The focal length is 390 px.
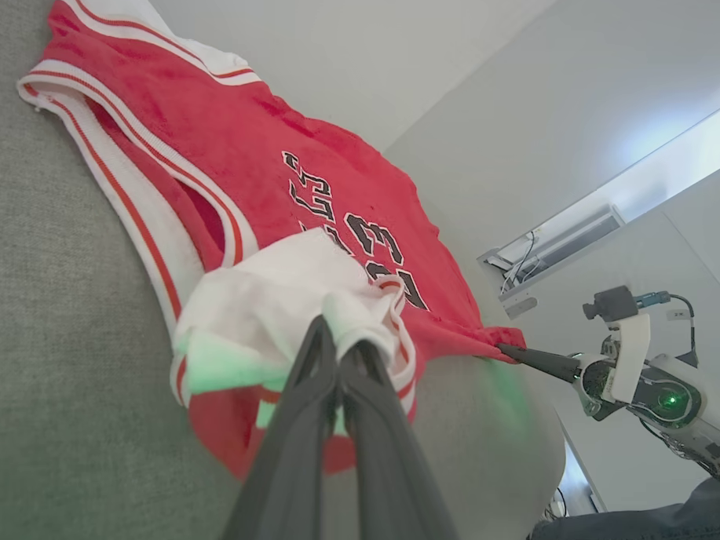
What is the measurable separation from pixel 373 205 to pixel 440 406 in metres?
0.203

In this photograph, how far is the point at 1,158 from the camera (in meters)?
0.148

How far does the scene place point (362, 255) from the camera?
31.9 cm

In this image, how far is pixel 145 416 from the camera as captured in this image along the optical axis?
0.142m

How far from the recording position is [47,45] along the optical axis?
0.194 m

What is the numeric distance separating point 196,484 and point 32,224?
4.81 inches

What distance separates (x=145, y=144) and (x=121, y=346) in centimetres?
10.9

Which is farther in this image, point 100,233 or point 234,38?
point 234,38

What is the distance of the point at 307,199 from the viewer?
0.300 meters

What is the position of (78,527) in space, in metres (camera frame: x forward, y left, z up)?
(0.114, 0.088, -0.081)

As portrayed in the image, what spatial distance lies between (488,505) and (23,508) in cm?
30.9

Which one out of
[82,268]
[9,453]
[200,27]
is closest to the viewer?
[9,453]

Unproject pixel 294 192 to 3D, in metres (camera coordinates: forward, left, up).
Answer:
(0.290, 0.050, 0.060)

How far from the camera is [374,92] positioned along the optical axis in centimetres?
65.4

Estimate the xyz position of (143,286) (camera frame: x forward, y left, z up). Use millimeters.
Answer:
(165, 96, -7)

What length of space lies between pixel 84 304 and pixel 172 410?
54mm

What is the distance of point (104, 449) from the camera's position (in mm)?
127

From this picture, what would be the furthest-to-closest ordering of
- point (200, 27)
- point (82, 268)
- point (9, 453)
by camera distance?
point (200, 27) → point (82, 268) → point (9, 453)

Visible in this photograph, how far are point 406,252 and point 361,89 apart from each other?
14.85 inches

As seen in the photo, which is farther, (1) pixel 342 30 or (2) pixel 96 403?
(1) pixel 342 30

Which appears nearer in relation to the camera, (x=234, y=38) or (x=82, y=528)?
(x=82, y=528)

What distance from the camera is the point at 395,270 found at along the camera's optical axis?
1.164ft

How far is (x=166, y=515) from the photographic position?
13.5cm
